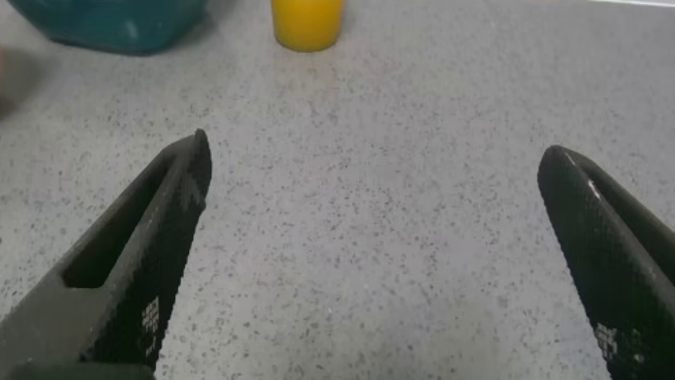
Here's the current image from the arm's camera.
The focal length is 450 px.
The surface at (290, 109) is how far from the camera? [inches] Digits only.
16.4
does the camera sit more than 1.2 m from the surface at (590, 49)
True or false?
false
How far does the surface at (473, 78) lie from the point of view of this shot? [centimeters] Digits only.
46.9
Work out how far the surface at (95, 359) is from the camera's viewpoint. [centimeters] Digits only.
6.8
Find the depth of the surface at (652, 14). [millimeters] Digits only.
604
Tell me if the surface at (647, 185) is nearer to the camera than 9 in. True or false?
false
